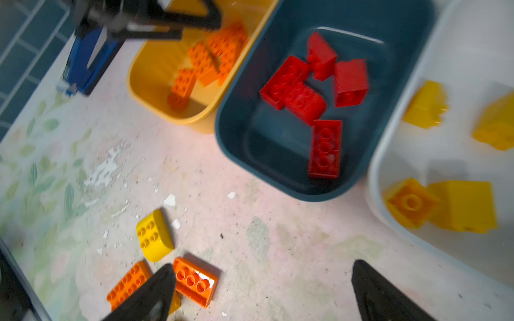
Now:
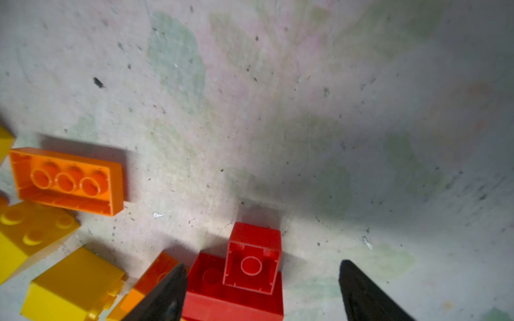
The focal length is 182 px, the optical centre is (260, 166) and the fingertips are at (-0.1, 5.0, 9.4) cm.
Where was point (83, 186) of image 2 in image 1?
[197, 287]
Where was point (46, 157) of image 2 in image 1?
[184, 264]
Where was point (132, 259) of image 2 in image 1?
out of view
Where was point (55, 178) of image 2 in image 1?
[186, 278]
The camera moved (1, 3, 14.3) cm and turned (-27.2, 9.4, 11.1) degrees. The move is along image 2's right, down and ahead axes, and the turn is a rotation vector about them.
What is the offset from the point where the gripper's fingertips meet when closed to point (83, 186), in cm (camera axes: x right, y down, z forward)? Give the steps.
Match in image 1: (197, 287)
Lens distortion: small
With the camera's turn undone = (197, 287) rotated by (27.2, -9.4, -11.1) degrees = (190, 201)
Shift in x = 190 - 83 = 107 px
Pixels from centre = 190 - 260 = -70 px
Depth = (focal length * move right - pixels from centre * move ahead) / shift = (182 * 1 - (-70) * 14.3) / 107 = (182 - (-1001)) / 107 = 1183 / 107 = 11.1 cm
Right of the camera = (x - centre x) * depth / focal length = (83 - 260) * 11.1 / 182 = -10.8 cm
Down from the camera = (y - centre y) * depth / focal length = (186 - 166) * 11.1 / 182 = 1.2 cm
Offset = (right, down, depth) - fingertips = (-10.8, 1.2, 11.1) - (-0.1, 5.0, 9.4) = (-10.7, -3.8, 1.7) cm
If I closed now, would that point be between the fingertips? no
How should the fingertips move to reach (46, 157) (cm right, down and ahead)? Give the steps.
Match in image 1: (184, 264)
Lens distortion: small
With the camera's turn undone = (184, 264) rotated by (27.2, -9.4, -11.1) degrees = (171, 187)
Shift in x = 171 - 46 = 125 px
Pixels from centre = 171 - 260 = -89 px
Depth = (focal length * move right - pixels from centre * move ahead) / shift = (182 * 1 - (-89) * 14.3) / 125 = (182 - (-1272.7)) / 125 = 1454.7 / 125 = 11.6 cm
Right of the camera: about -13.8 cm
Down from the camera: about -0.5 cm
Offset = (right, down, depth) - fingertips = (-13.8, -0.5, 11.6) - (-0.1, 5.0, 9.4) = (-13.7, -5.5, 2.2) cm
If I closed now, would that point be between the fingertips? no
